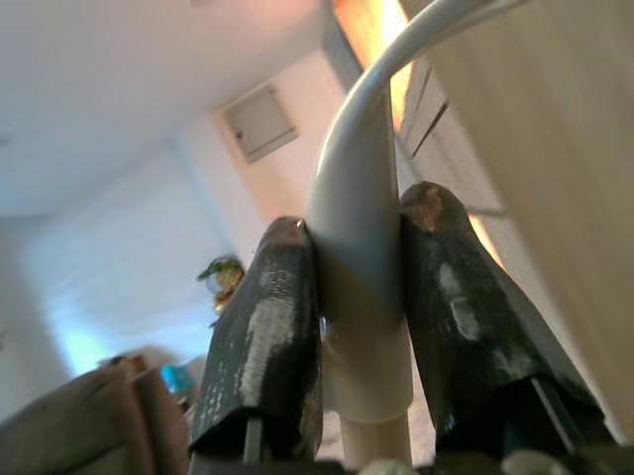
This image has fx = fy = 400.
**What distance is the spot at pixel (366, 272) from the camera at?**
About 3.3in.

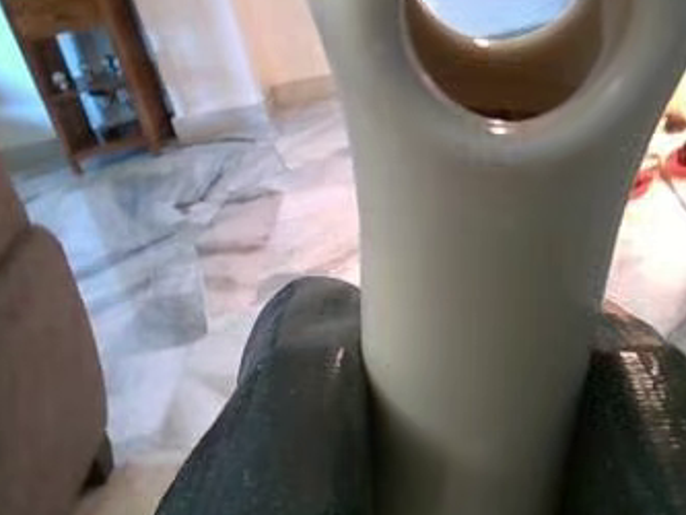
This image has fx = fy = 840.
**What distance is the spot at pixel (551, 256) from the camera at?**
About 2.5in.

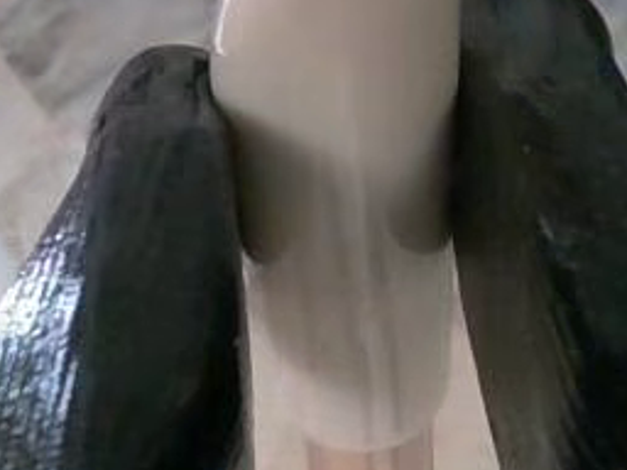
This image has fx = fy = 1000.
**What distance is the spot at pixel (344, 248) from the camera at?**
About 3.6in.

